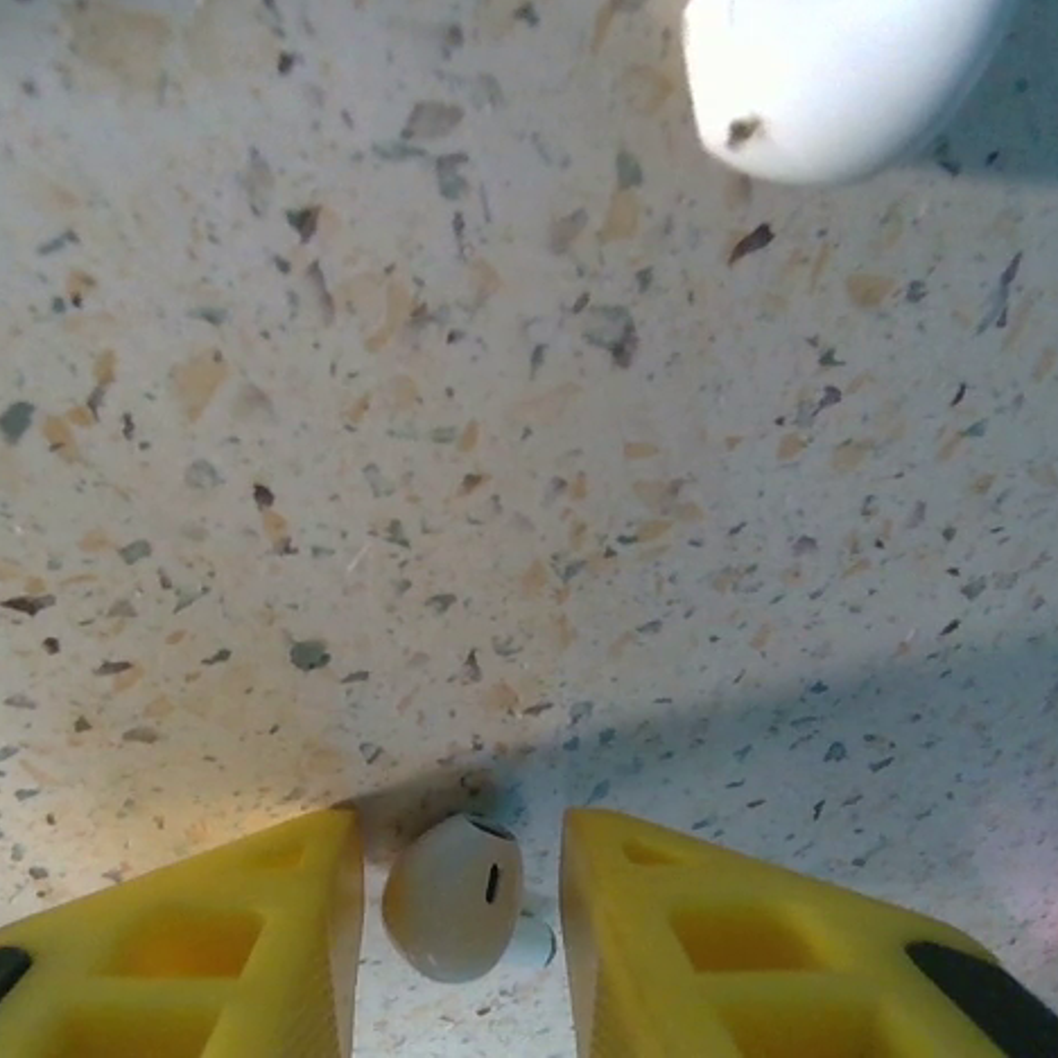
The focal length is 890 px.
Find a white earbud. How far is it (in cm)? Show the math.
Location: (824, 75)
Opposite edges: (688, 77), (977, 77)
Apparent size = 977 - 688 = 289 px
Actual size ~ 1.6 cm
Depth = focal length * actual size / apparent size = 890 * 1.6 / 289 = 4.9 cm
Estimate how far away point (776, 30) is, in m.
0.048
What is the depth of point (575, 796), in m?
0.100
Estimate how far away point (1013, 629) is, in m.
0.105
